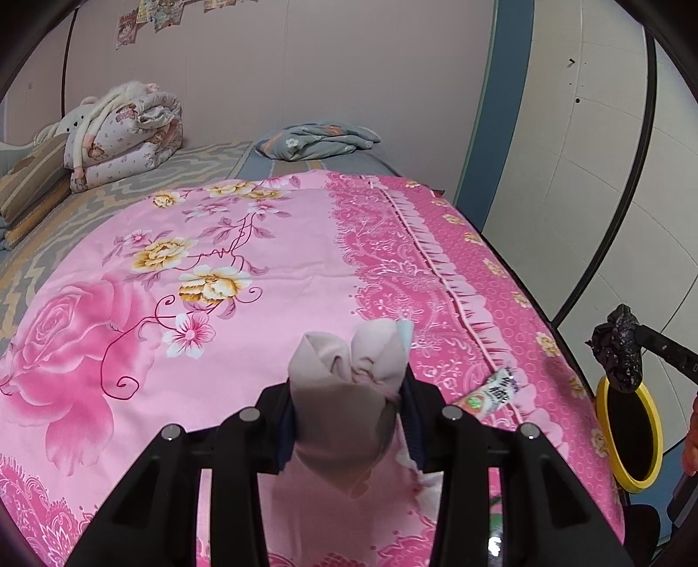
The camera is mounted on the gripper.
**Question:** I want to know how far the beige crumpled wrapper at <349, 393> is from the pink flowered bedspread at <196, 271>.
**Answer:** 325 mm

**Question:** From the camera, how far is the beige crumpled wrapper at <349, 393>?
**Answer:** That's 88 mm.

**Question:** Could you work out the distance between pixel <511, 168> and pixel <446, 153>?
**Answer:** Best guess: 499 mm.

